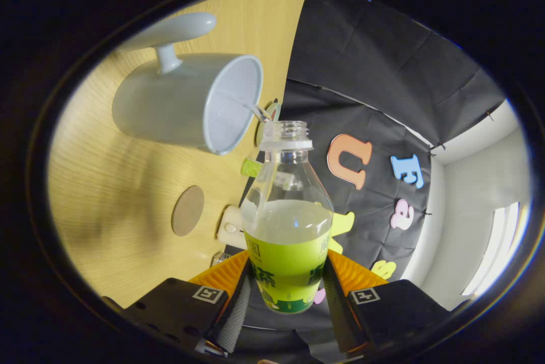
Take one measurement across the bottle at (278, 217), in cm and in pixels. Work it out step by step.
Actual span ≈ 5.5 cm
Edge pixels: (241, 217), (332, 217)
Span in pixels = 332 - 241 = 91 px
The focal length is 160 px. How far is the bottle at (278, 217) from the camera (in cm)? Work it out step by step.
Depth = focal length * actual span / span in pixels = 160 * 5.5 / 91 = 9.7 cm
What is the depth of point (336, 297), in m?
0.071
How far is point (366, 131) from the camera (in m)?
0.907
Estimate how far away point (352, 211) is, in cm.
86.0
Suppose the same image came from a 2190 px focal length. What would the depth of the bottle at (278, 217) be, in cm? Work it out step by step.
Depth = focal length * actual span / span in pixels = 2190 * 5.5 / 91 = 132.4 cm
